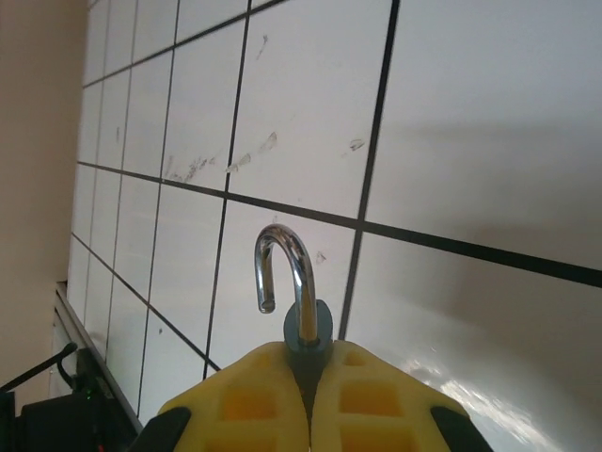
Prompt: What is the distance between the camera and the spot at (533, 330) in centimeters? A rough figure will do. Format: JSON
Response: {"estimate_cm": 10}

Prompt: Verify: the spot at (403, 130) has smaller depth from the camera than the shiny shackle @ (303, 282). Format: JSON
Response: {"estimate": false}

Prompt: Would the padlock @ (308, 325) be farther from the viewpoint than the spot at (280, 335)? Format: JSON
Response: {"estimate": false}

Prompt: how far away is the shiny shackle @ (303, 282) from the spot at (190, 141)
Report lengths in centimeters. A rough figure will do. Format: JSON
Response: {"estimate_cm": 20}

